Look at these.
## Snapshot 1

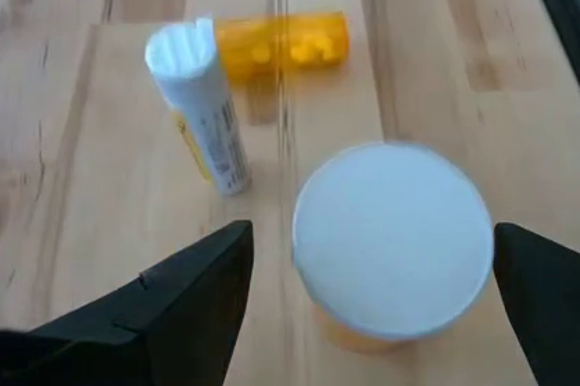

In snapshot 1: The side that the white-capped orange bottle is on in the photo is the right.
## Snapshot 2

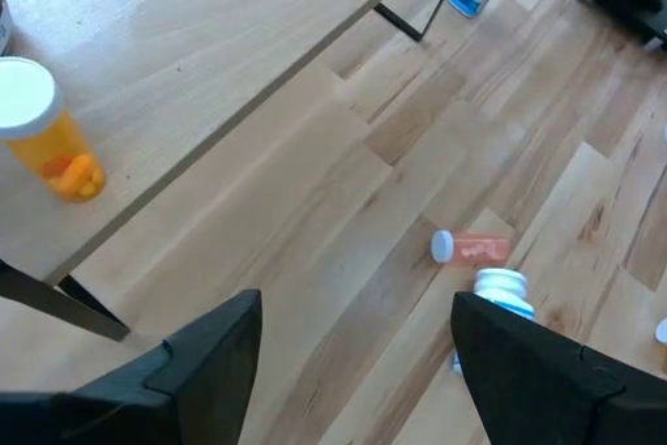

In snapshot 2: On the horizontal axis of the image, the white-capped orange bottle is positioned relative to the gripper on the left.
